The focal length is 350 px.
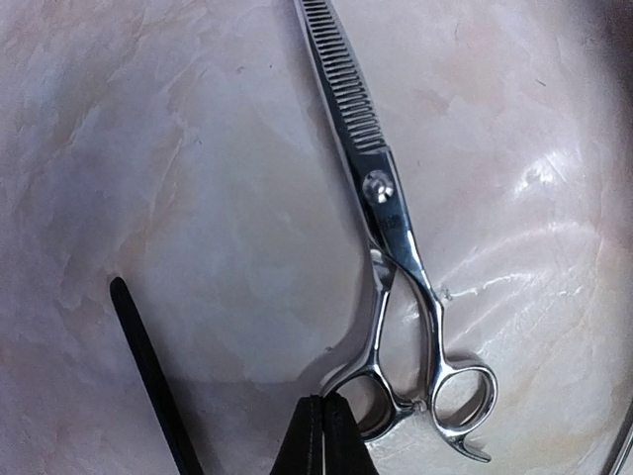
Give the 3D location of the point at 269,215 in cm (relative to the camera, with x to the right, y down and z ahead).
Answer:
(-1.3, -0.6, 9.5)

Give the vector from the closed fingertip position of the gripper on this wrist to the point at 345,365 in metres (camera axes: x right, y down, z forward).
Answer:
(0.007, -0.014, 0.003)

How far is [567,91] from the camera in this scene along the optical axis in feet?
0.286

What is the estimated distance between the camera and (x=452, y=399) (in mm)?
96

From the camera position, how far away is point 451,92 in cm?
8.9

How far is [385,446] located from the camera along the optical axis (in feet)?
0.324

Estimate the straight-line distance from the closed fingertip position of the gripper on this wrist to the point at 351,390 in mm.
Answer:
11

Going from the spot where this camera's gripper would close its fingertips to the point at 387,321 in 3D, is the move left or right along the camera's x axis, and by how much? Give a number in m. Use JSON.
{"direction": "right", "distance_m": 0.018}

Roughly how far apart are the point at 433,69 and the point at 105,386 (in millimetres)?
150

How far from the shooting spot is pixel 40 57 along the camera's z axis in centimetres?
9.3

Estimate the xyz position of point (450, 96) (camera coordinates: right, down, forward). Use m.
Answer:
(0.038, -0.041, 0.090)

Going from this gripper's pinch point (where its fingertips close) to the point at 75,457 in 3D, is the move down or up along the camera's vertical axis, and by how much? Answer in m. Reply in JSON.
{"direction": "down", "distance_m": 0.046}

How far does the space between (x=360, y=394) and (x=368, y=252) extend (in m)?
0.043

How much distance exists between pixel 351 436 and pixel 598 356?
0.098 metres

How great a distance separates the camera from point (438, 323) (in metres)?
0.094

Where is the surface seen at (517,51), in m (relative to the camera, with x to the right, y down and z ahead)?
(0.063, -0.059, 0.087)

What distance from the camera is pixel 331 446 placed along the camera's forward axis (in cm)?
6.8

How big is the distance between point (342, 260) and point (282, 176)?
0.028 meters

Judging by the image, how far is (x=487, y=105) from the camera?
89mm

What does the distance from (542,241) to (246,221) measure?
0.088 meters

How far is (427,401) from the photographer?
96mm

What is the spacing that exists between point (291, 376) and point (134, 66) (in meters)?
0.109
